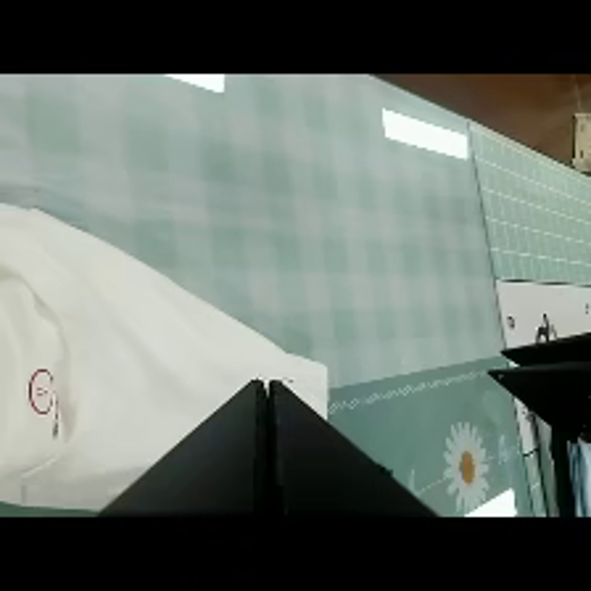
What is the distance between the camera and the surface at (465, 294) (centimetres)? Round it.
~88cm.
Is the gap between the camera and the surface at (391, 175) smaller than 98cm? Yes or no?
Yes.
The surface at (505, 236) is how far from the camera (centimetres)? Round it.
~102cm.
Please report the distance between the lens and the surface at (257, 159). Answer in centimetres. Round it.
~60cm.
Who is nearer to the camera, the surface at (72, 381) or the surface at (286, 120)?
The surface at (72, 381).
